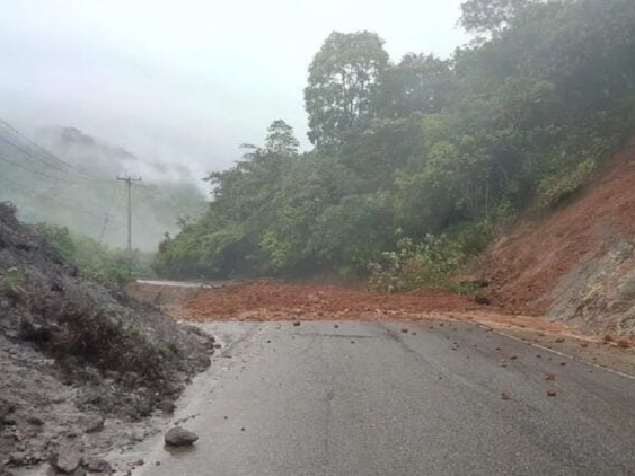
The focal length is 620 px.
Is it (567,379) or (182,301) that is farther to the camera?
(182,301)

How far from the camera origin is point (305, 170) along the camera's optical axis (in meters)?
43.7

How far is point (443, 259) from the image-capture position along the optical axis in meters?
26.3

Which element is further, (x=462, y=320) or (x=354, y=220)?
(x=354, y=220)

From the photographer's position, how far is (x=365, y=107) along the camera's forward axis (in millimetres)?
47664

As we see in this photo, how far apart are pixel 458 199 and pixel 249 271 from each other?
872 inches

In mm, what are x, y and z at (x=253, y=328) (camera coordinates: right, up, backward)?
(-1603, -2267, -15550)

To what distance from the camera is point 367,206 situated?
1306 inches

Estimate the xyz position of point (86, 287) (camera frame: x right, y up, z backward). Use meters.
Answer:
(-4.57, -0.97, -12.33)

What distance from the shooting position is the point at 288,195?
4229 centimetres

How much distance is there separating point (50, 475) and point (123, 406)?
202 cm

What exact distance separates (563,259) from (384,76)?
91.3 feet

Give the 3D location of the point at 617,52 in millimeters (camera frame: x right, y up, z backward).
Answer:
(12267, 7585, -25359)

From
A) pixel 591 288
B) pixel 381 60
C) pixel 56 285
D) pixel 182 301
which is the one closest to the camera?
pixel 56 285

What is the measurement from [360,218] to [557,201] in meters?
11.9

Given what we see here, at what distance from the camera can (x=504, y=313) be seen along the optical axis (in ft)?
60.8

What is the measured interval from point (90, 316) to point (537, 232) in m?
18.1

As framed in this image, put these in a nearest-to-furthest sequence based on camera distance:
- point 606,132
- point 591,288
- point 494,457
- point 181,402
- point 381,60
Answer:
point 494,457 < point 181,402 < point 591,288 < point 606,132 < point 381,60

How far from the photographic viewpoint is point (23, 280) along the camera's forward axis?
9.29 meters

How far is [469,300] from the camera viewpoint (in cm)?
2073

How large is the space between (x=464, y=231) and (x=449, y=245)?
3.14 ft

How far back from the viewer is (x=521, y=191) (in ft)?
85.5

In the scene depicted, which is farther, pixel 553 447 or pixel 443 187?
pixel 443 187
